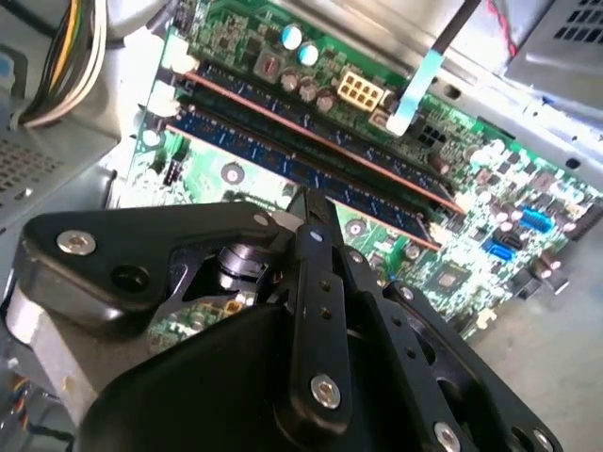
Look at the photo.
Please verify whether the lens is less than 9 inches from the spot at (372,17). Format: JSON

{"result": true}

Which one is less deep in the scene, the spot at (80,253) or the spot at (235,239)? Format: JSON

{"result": "spot at (80,253)"}

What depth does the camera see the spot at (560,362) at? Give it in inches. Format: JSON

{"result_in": 7.9}

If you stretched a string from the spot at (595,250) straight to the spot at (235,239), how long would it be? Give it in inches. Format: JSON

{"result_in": 8.3}

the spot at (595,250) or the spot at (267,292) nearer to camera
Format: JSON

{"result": "spot at (267,292)"}

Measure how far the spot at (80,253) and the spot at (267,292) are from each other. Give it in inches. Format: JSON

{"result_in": 2.2}

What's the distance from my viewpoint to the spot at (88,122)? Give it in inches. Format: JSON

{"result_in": 7.4}

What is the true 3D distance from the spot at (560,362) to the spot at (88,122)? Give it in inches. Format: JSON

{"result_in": 11.1}

